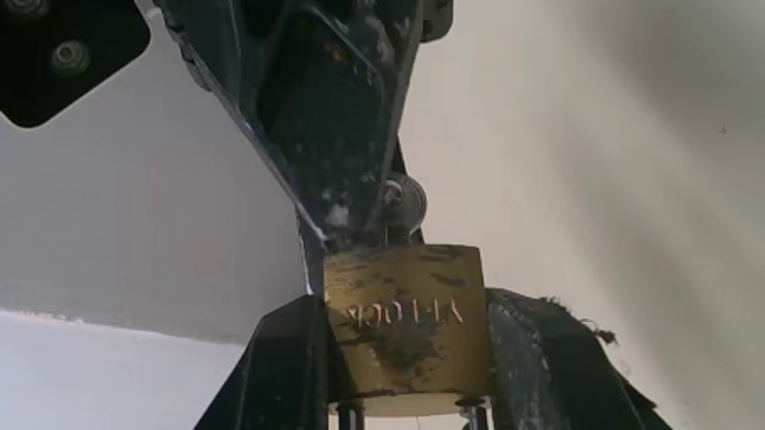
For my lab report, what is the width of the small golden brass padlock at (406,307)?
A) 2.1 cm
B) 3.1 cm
A)
